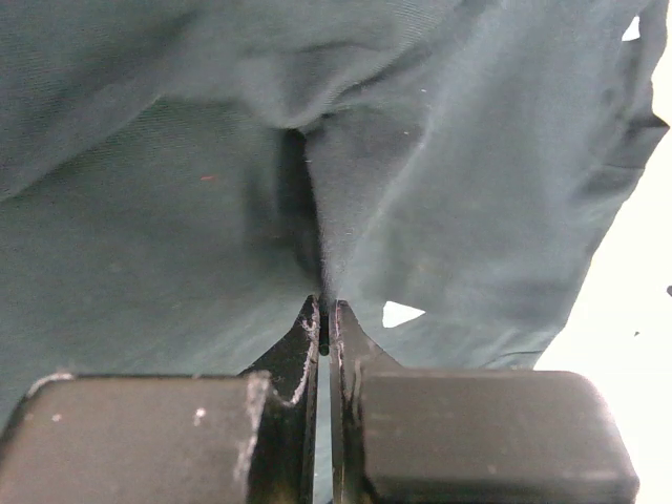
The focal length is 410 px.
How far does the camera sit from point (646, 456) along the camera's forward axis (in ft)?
2.062

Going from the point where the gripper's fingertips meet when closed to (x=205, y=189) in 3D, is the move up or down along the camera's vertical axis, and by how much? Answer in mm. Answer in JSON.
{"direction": "up", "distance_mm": 38}

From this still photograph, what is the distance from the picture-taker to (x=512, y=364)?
32.1 cm

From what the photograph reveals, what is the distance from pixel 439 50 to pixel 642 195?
0.265m

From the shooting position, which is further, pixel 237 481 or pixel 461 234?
pixel 461 234

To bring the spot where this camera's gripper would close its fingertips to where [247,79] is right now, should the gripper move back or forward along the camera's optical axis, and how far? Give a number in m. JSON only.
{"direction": "back", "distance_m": 0.028}

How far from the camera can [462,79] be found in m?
0.172

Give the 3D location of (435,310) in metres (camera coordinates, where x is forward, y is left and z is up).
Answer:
(0.231, -0.055, -0.031)

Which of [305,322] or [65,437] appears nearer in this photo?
[65,437]

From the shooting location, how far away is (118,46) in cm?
10.0

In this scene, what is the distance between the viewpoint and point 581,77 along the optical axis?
0.216 meters

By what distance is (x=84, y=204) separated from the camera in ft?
0.358

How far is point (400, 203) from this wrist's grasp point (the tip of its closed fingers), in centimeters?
6.3

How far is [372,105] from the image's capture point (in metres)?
0.151

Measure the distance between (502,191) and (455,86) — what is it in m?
0.073

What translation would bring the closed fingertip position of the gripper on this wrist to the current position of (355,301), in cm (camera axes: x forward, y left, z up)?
(4.2, -1.2, -0.4)

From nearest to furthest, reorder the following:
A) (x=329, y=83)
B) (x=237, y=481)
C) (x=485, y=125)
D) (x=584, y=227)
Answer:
(x=237, y=481) → (x=329, y=83) → (x=485, y=125) → (x=584, y=227)

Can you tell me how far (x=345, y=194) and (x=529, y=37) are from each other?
4.55 inches

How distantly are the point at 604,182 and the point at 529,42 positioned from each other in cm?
13.3

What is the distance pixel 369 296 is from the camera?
0.644 ft

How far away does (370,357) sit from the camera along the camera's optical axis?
9.1cm

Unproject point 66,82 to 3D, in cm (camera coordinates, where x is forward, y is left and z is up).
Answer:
(9.7, 6.4, 4.1)

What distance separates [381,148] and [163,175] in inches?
3.10

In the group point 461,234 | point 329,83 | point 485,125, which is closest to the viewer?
point 329,83

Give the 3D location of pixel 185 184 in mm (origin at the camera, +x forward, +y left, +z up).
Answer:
(122, 45, 21)

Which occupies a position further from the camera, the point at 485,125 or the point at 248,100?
the point at 485,125

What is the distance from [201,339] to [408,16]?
0.135 metres
